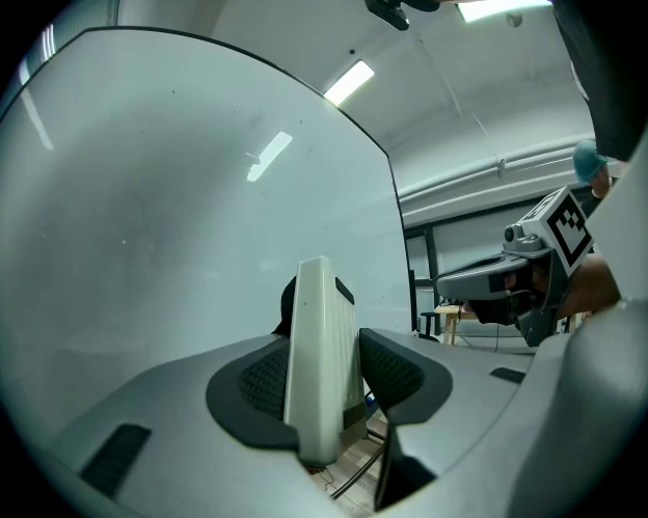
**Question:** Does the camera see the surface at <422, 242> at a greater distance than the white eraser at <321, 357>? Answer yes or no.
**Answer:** yes

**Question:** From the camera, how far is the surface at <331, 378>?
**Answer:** 6.8 cm

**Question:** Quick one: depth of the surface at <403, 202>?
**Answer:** 201.3 cm

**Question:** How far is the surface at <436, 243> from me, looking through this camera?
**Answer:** 215.3 cm

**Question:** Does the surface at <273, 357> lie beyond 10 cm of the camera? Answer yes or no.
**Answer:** no

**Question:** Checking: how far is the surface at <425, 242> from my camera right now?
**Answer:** 227.4 cm

